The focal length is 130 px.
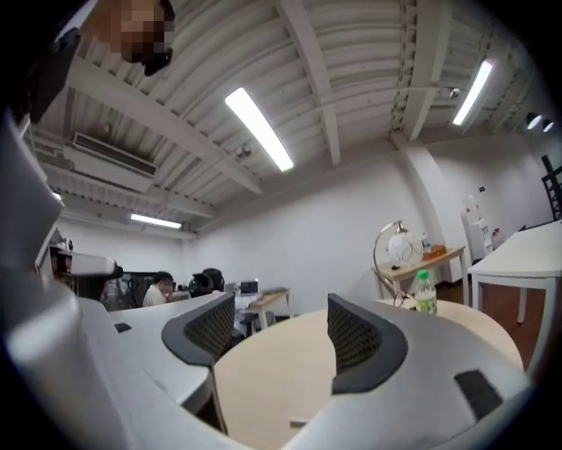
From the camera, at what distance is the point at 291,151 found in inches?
90.44

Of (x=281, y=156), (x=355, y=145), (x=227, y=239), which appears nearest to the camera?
(x=281, y=156)

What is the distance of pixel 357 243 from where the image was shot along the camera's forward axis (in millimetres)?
2106

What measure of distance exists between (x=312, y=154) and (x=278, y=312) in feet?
10.84

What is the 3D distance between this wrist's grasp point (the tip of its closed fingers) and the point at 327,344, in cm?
55.8

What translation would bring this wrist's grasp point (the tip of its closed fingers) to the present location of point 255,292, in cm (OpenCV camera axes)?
(-35.0, 84.5, 153.9)

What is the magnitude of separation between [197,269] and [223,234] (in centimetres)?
158.7

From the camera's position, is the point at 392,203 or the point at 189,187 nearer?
the point at 392,203

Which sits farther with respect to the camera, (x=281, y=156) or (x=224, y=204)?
(x=224, y=204)

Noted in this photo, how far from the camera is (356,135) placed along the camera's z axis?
2067 millimetres

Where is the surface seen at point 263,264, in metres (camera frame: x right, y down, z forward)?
(-0.399, 0.828, 2.733)

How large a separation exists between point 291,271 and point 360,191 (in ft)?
6.52

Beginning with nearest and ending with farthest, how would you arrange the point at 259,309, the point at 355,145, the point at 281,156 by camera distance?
the point at 259,309
the point at 281,156
the point at 355,145

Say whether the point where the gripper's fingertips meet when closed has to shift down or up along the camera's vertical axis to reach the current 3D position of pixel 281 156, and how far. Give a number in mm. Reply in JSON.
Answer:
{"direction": "up", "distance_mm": 915}

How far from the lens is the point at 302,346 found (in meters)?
0.44

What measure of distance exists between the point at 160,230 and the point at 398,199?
567.9 centimetres

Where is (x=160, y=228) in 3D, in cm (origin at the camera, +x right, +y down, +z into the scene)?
(-348.5, 8.6, 298.8)

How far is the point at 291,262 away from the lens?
250.8 centimetres

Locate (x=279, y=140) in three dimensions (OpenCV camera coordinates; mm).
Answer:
(-34, -949, 1336)

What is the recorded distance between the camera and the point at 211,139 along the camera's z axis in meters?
1.66

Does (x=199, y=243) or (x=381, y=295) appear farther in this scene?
(x=199, y=243)

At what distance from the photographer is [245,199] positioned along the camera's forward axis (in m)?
3.12

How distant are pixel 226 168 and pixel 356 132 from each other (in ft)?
7.86

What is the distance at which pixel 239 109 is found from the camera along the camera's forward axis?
90.3 centimetres

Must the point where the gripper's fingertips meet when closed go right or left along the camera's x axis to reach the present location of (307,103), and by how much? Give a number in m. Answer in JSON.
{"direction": "right", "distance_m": 0.349}

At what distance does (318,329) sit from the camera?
55.1cm

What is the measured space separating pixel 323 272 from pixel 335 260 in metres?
0.30
